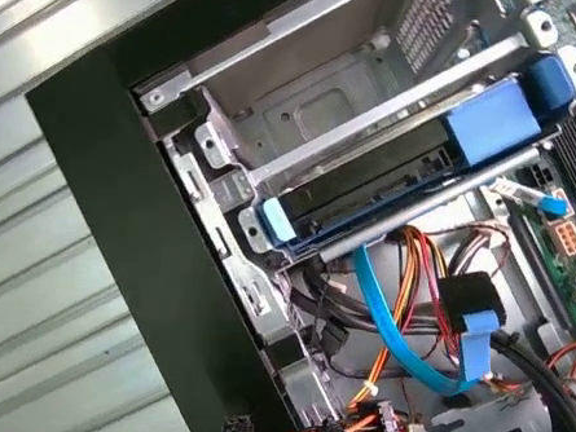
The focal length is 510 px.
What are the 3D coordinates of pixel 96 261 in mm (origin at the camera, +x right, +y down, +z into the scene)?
(-138, 33, 357)

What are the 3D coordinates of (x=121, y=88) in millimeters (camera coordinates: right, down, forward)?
(-58, -45, 177)

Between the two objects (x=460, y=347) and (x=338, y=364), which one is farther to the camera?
(x=338, y=364)

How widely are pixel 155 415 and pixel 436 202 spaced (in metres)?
0.263

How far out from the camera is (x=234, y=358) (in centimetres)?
17.5

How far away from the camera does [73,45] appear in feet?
1.176

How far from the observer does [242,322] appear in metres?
0.175

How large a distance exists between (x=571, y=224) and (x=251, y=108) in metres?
0.209

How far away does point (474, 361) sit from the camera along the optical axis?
0.155 m

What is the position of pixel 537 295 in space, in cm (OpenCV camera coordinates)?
(15.8, 5.1, 33.6)

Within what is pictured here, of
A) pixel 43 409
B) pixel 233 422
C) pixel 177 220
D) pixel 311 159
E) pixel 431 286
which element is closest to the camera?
pixel 233 422

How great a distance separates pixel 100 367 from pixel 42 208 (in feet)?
0.406

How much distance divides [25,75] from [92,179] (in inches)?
9.34

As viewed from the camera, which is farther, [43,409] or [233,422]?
[43,409]

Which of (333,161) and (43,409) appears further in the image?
(43,409)

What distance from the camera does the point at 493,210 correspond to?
0.338 meters

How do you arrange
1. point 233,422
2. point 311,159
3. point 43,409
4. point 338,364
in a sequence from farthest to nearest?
point 43,409, point 338,364, point 311,159, point 233,422

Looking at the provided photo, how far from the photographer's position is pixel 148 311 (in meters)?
0.177

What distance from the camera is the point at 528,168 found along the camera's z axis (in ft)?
1.044

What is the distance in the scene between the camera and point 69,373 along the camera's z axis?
357 millimetres

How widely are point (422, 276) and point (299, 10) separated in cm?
17.3

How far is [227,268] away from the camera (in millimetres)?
180

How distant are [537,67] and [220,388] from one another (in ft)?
0.507
